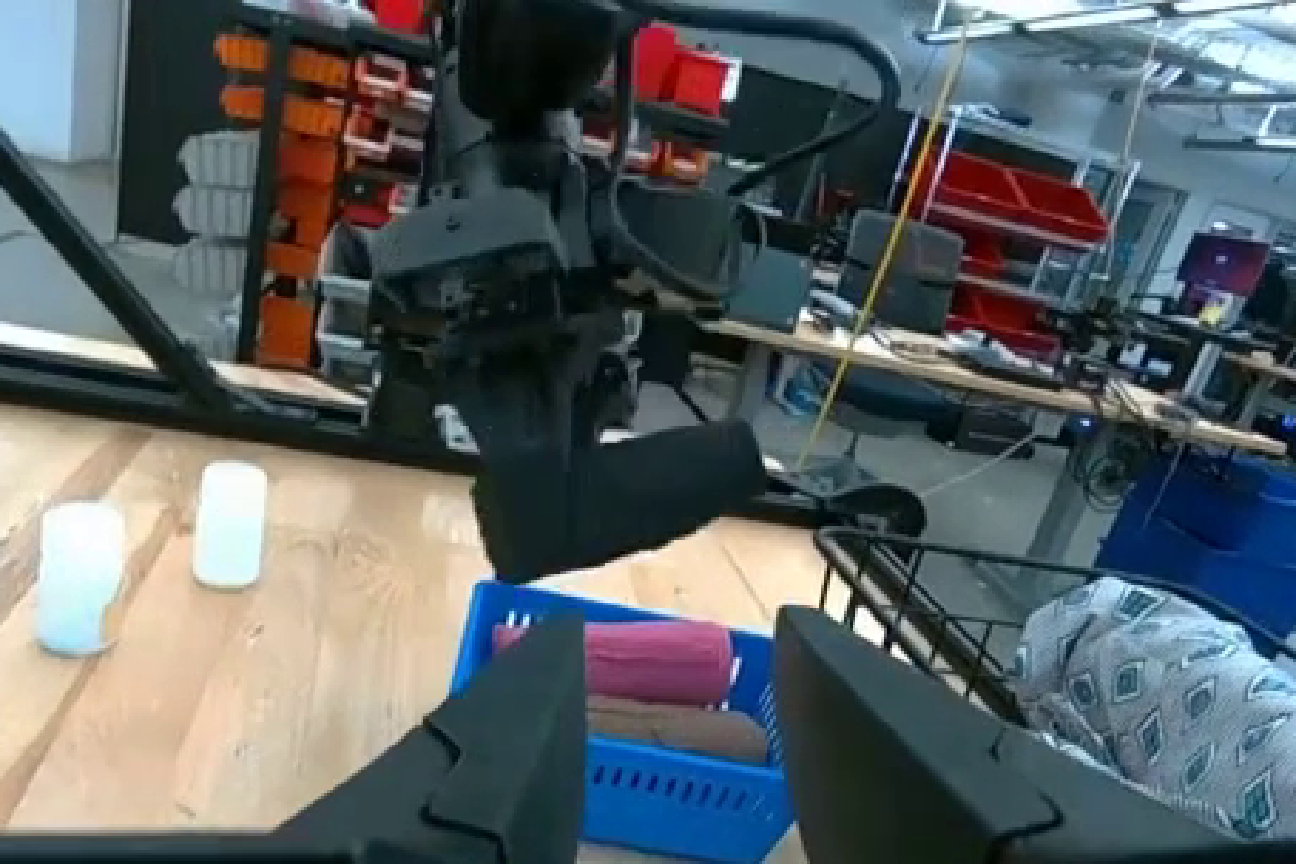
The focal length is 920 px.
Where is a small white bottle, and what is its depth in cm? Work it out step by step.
Position in the image: (231, 487)
Edge pixels: (223, 589), (237, 465)
Apparent span = sqrt((237 - 223)**2 + (589 - 465)**2) = 125 px
Physical span ~ 6.8 cm
Distance from the camera = focal length * physical span / apparent span = 920 * 6.8 / 125 = 50.0 cm
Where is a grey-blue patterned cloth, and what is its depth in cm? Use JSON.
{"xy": [1146, 686], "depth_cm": 37.4}
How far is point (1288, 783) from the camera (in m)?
0.285
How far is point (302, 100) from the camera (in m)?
2.280
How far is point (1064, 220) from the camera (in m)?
3.388
